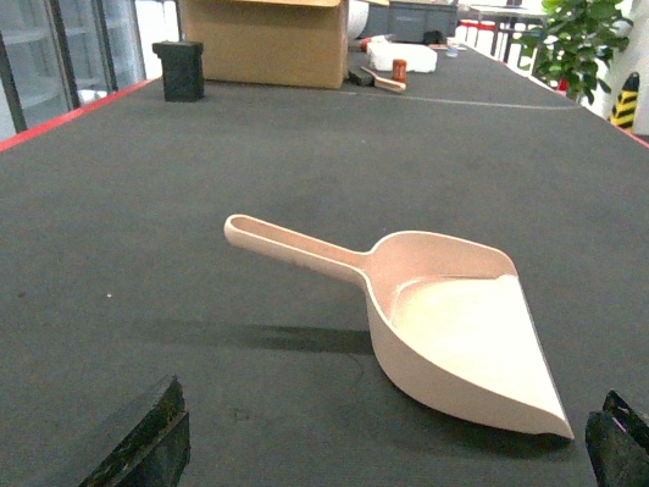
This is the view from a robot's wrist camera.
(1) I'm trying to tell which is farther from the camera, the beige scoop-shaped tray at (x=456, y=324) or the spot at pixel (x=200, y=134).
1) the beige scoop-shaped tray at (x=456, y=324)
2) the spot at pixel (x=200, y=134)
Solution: 2
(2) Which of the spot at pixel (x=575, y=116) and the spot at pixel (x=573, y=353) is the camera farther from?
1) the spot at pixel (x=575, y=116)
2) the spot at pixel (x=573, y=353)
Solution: 1
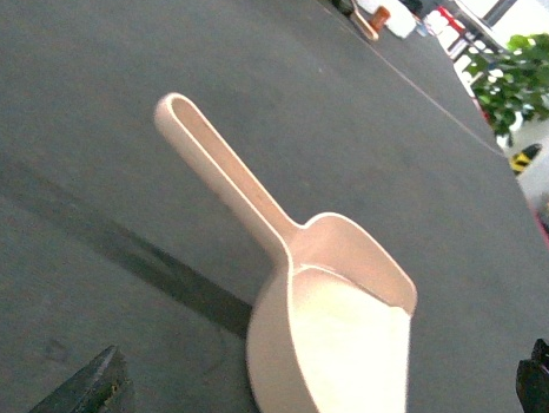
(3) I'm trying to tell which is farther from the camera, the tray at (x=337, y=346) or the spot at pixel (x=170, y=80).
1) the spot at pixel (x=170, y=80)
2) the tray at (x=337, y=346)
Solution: 1
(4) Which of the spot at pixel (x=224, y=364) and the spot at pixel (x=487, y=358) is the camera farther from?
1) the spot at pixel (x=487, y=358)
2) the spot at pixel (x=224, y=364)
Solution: 1
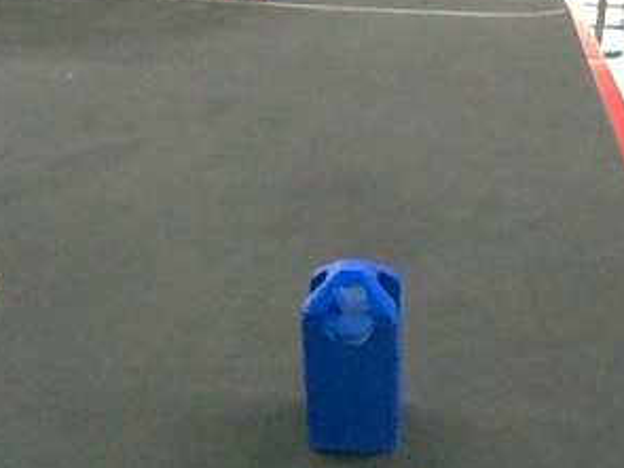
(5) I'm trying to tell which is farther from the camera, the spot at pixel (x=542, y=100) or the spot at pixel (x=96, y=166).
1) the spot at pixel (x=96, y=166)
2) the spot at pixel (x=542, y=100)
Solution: 2
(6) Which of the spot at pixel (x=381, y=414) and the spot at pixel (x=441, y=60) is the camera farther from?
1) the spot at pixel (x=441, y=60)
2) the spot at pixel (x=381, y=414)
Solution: 1
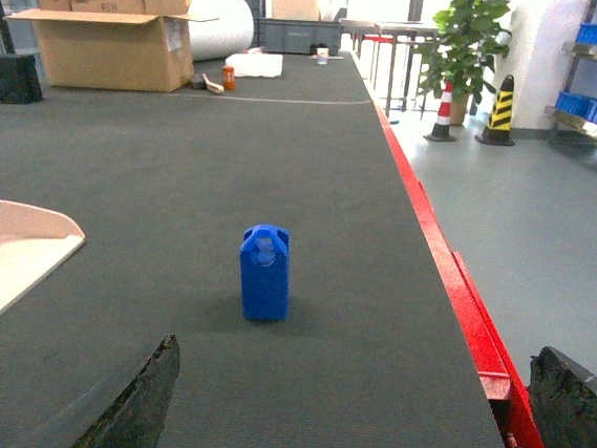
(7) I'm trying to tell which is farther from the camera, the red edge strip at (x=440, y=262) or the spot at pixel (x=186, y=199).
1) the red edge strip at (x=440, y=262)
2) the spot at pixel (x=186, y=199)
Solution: 2
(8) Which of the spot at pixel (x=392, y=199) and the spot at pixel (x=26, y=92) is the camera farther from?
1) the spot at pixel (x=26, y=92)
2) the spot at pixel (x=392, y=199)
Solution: 1
